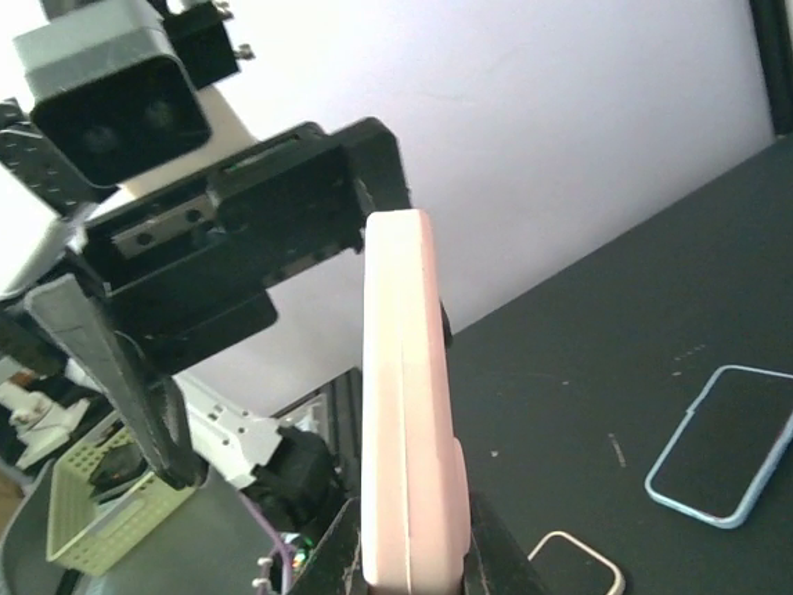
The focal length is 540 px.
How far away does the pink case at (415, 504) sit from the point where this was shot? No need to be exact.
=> The depth is 7 cm.
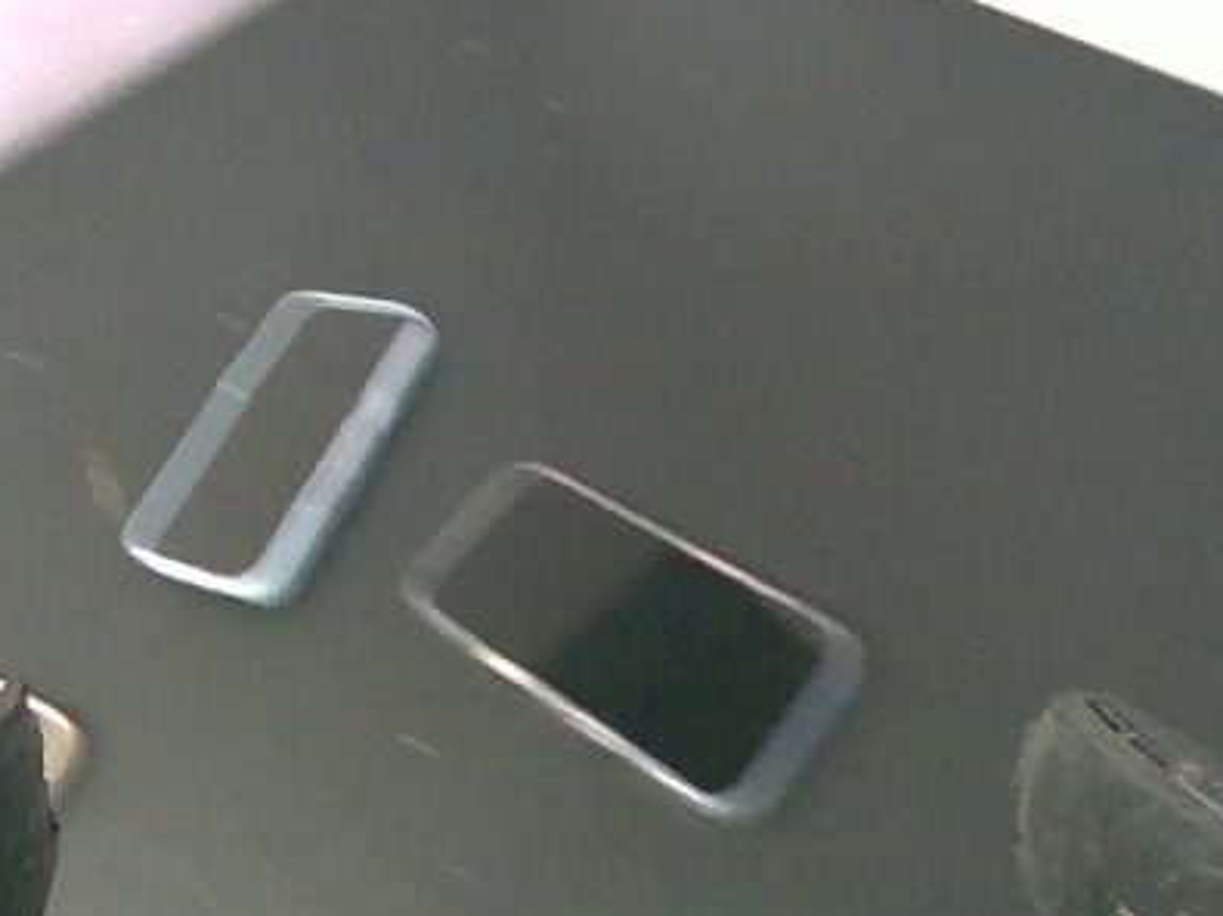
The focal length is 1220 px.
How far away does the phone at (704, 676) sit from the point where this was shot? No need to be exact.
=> The depth is 40 cm.
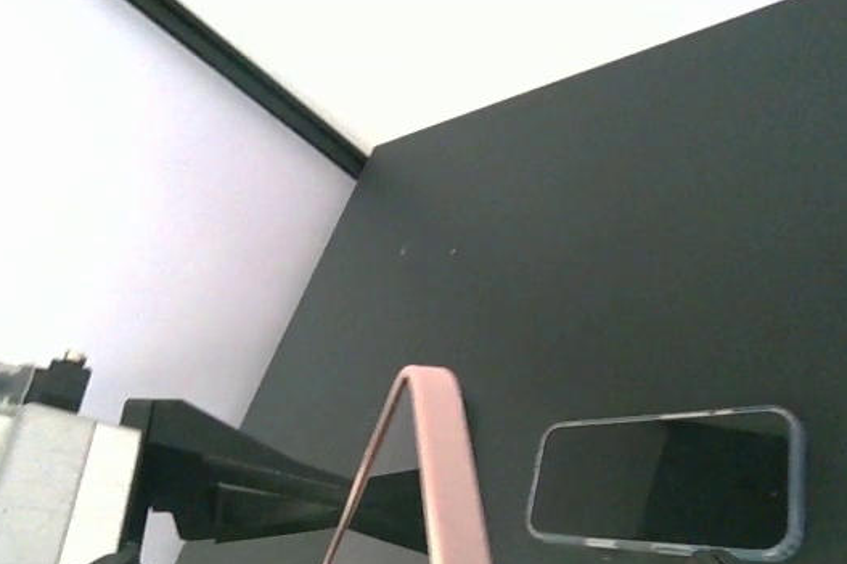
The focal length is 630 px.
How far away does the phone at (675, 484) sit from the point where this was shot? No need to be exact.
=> The depth is 33 cm.
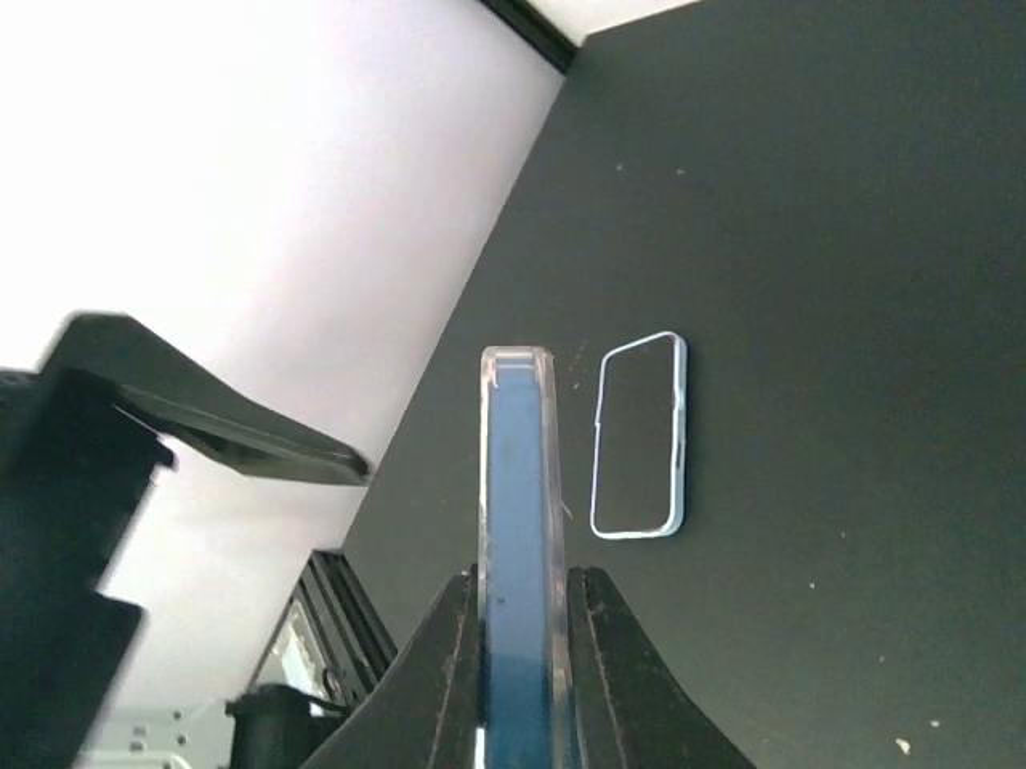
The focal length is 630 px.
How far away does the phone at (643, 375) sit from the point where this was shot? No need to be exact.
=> The depth is 47 cm.
